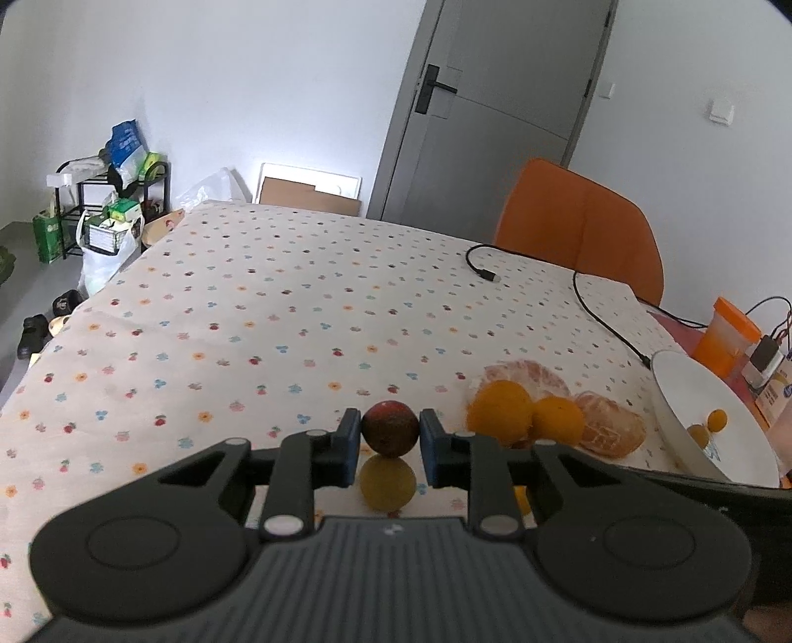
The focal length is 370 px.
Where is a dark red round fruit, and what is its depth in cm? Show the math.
Position in the image: (389, 427)
Edges: (371, 447), (410, 409)
Span in the image = √((410 - 371)² + (447 - 409)²) = 54 px
Physical span ≈ 2.2 cm
Depth = focal length × physical span / span in the image = 370 × 2.2 / 54 = 15.1 cm
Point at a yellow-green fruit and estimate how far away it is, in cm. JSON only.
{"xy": [386, 479], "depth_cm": 14.8}
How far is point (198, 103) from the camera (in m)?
1.236
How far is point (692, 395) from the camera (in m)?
0.305
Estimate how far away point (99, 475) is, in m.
0.123
